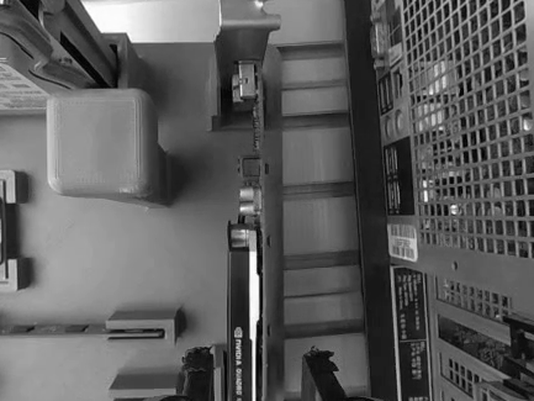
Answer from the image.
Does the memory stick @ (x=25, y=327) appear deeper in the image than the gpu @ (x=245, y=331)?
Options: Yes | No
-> Yes
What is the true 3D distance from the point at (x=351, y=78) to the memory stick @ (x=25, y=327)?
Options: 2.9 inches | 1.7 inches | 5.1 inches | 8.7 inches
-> 8.7 inches
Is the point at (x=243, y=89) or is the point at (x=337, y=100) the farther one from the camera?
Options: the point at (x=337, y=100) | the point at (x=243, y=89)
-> the point at (x=337, y=100)
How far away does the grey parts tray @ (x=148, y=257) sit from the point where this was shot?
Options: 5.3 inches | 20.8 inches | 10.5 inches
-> 10.5 inches
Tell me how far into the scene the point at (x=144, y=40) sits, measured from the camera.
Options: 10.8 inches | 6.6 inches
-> 10.8 inches
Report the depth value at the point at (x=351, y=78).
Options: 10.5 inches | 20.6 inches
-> 10.5 inches
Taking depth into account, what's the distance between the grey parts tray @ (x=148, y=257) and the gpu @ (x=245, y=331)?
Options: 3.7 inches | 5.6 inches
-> 3.7 inches
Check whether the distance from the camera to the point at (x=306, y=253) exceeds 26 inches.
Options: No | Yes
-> No
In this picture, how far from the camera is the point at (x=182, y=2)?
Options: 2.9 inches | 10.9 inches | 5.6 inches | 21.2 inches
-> 10.9 inches
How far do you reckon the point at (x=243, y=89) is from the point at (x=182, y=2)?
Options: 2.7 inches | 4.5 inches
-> 4.5 inches
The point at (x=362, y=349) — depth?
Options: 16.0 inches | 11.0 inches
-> 11.0 inches
